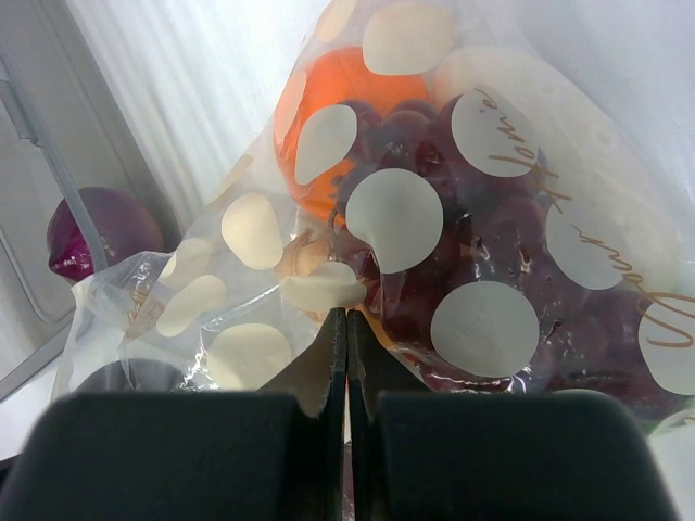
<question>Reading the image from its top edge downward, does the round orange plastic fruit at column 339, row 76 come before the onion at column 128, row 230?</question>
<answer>yes</answer>
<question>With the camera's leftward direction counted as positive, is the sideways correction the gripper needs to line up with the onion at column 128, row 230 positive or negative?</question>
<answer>positive</answer>
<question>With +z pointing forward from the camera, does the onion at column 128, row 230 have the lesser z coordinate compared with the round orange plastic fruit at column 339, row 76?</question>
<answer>no</answer>
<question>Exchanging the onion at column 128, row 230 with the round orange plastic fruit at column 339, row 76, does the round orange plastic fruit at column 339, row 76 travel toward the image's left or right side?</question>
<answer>left</answer>
